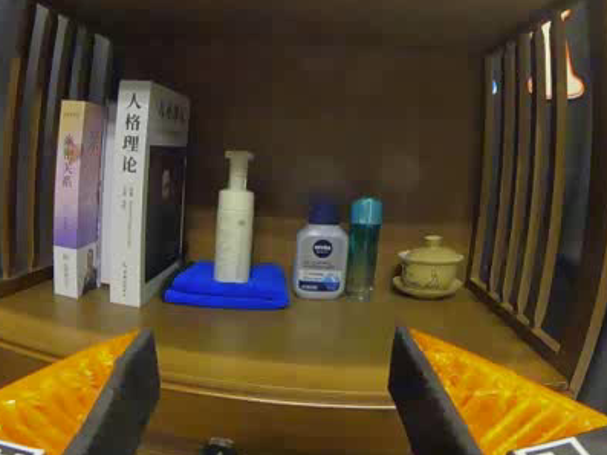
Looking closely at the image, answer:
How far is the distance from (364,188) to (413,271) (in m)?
0.149

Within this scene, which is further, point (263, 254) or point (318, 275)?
point (263, 254)

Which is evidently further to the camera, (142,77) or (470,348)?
(142,77)

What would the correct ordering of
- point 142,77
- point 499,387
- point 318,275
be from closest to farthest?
1. point 499,387
2. point 318,275
3. point 142,77

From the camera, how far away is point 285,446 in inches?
13.64

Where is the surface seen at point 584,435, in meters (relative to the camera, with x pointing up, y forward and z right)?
(-0.051, 0.080, 0.055)

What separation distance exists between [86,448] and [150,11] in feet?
1.760

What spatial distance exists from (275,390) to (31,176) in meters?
0.359

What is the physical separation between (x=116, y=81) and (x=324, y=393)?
1.829 ft

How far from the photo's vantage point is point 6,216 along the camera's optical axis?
45.1 centimetres

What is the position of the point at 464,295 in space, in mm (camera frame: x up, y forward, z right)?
(-103, 602, 198)

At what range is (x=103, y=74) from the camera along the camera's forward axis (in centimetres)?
63.1

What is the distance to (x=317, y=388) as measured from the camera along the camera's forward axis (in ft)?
1.192

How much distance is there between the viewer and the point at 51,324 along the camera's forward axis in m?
0.421

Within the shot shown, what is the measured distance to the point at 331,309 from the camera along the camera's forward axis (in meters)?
0.553

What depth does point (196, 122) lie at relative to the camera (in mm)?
660

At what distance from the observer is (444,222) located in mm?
664

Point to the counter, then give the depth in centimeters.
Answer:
[349,341], 46.3 centimeters
